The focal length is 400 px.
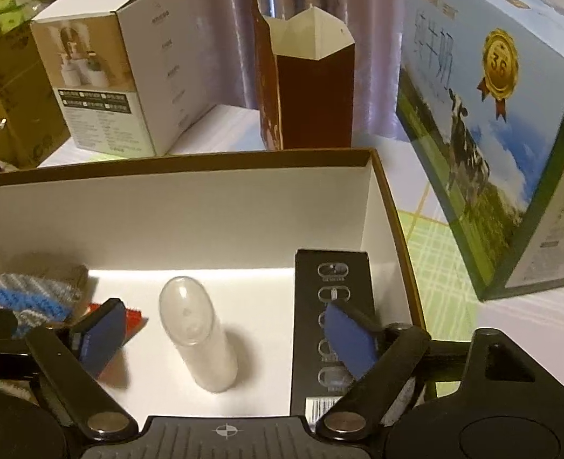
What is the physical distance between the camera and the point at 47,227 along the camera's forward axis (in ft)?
0.943

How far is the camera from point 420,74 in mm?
367

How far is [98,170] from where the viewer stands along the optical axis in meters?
0.249

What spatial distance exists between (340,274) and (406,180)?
20.8cm

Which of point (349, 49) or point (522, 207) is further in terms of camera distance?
point (349, 49)

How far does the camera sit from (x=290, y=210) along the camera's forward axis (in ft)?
0.904

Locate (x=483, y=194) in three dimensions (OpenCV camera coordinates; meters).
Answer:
(0.152, -0.024, 0.275)

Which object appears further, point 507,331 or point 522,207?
point 507,331

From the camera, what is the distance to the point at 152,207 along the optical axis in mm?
272

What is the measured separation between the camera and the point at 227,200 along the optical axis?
0.881 feet

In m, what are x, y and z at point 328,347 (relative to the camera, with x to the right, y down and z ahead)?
(0.024, 0.058, 0.195)

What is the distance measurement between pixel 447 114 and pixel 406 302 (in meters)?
0.211

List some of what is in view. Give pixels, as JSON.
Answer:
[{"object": "black carton", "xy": [327, 321]}, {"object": "cup", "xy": [197, 340]}]

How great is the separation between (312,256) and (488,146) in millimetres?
151

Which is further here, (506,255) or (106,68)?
(106,68)

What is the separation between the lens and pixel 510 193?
0.237 metres

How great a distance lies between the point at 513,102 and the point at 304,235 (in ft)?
0.567

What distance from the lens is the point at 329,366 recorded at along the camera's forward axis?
0.188 meters
